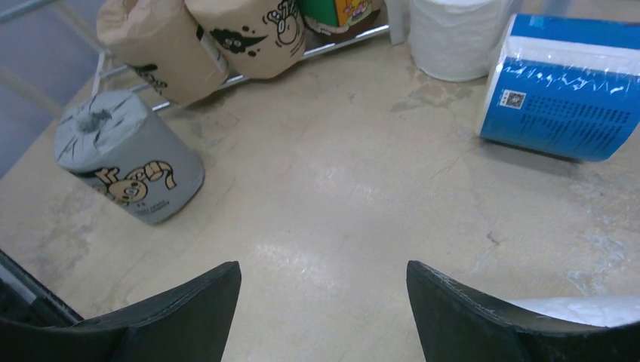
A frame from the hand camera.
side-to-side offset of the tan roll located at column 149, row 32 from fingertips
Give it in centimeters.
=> left: 17.0 centimeters
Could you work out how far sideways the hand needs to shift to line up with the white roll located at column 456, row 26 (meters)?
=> right: 0.132 meters
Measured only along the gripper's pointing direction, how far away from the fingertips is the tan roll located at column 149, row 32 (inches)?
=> around 10.2 inches
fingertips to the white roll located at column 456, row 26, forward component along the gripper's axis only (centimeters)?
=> around 24.8 centimeters
